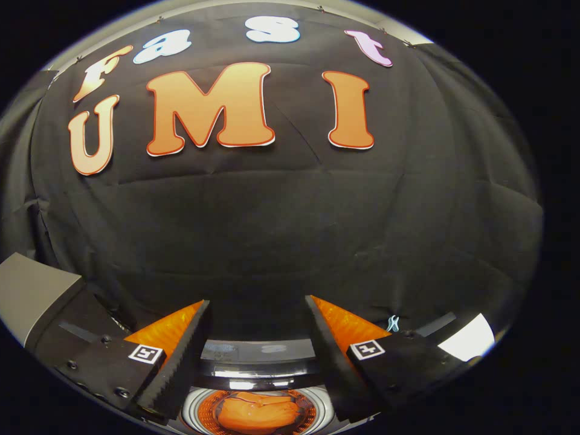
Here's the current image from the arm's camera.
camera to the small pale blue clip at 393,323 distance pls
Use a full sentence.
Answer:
Relative to the camera, the small pale blue clip at 393,323 sits at a depth of 974 millimeters.
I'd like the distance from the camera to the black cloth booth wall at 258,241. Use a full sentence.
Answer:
Along the camera's viewing axis, the black cloth booth wall at 258,241 is 603 millimeters out.
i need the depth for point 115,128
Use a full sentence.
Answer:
The scene depth at point 115,128 is 367 millimeters.
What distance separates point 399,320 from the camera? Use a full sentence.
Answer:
In this image, the depth of point 399,320 is roughly 993 millimeters.
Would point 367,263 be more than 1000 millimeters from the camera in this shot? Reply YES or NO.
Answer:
NO.
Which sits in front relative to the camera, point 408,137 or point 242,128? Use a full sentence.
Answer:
Comparing point 408,137 with point 242,128, the nearer to the camera is point 242,128.
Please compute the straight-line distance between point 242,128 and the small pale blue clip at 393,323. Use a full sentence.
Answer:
The actual distance between point 242,128 and the small pale blue clip at 393,323 is close to 1471 millimeters.
